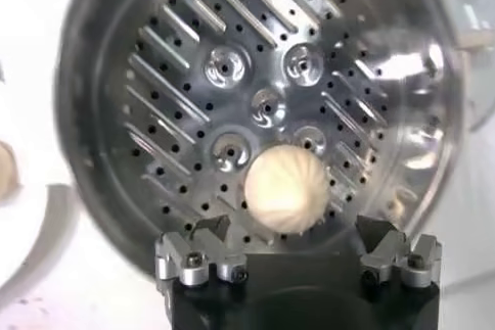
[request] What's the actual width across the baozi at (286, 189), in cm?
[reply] 7.2 cm
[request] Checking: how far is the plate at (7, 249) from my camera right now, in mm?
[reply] 357 mm
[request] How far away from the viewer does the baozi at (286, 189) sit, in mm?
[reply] 269 mm
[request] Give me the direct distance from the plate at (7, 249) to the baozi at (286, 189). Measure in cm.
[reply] 32.0 cm
